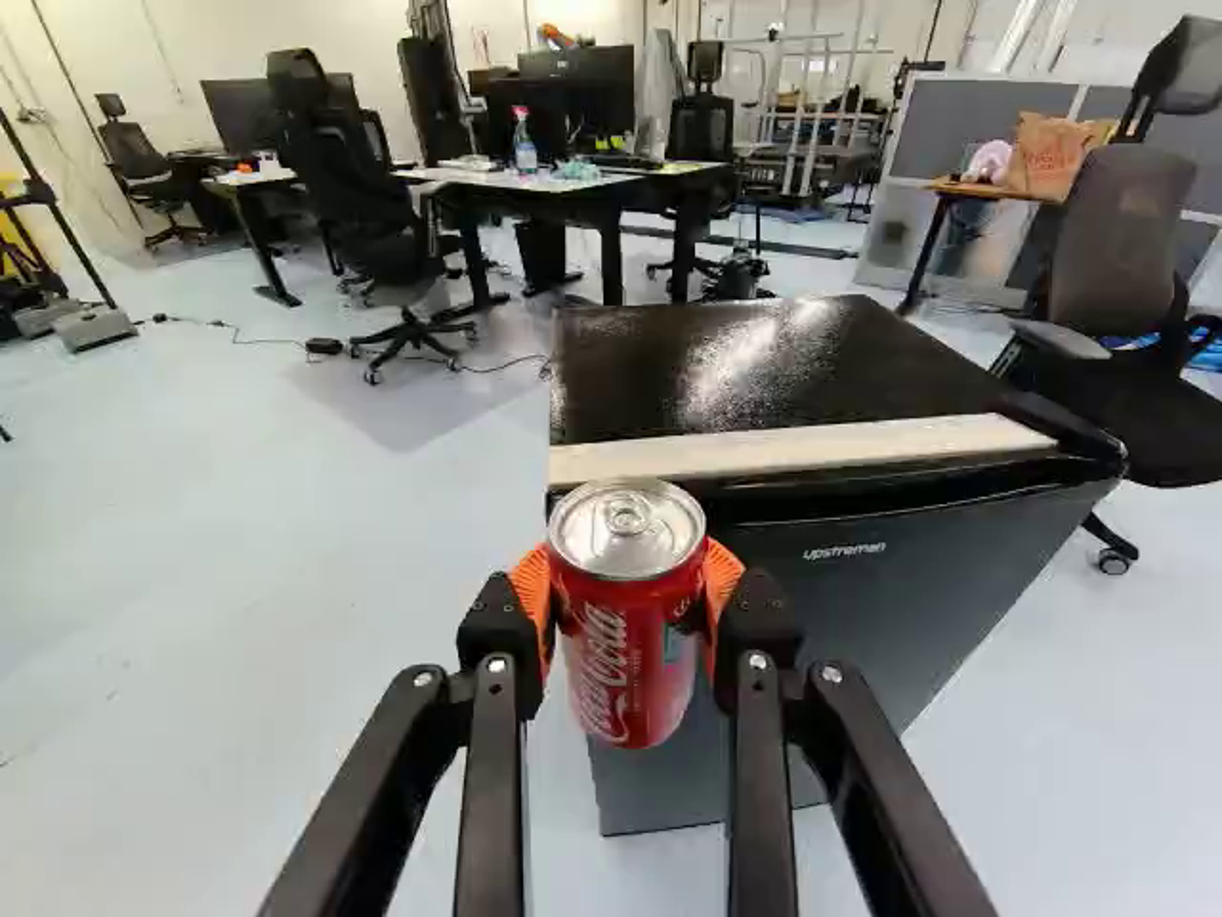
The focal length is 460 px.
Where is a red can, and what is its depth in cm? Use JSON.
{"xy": [621, 658], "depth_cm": 16.0}
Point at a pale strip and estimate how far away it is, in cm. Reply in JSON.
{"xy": [804, 449], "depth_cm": 37.7}
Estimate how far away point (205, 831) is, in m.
0.803
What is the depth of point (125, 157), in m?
3.841
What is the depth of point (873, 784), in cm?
9.4
